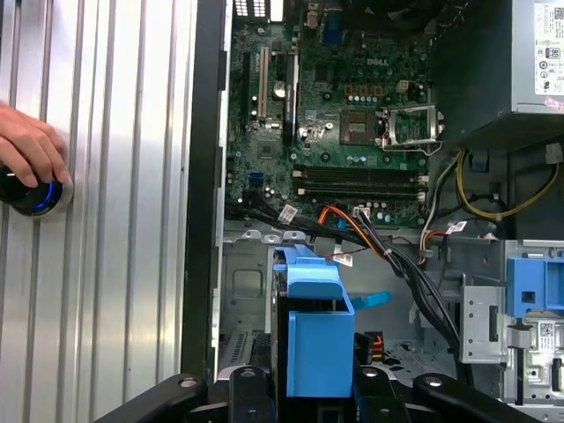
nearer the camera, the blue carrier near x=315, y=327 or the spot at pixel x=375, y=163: blue carrier near x=315, y=327
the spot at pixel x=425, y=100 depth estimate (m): 0.426
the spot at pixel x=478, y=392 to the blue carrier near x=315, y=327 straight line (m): 0.052
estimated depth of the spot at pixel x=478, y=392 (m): 0.103
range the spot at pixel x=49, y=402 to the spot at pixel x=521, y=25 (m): 0.632
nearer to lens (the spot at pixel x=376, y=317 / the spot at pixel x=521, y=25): spot at pixel x=521, y=25
